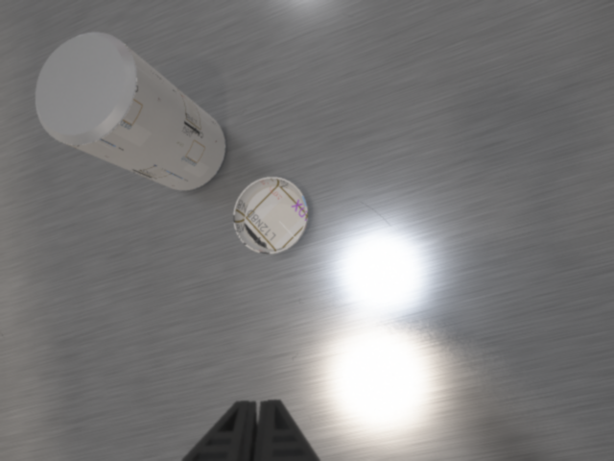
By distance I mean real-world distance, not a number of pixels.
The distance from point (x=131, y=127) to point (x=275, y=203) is 4.7 inches.
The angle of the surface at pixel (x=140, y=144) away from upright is 0°.
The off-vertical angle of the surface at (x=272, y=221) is 90°.
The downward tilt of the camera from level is 73°.
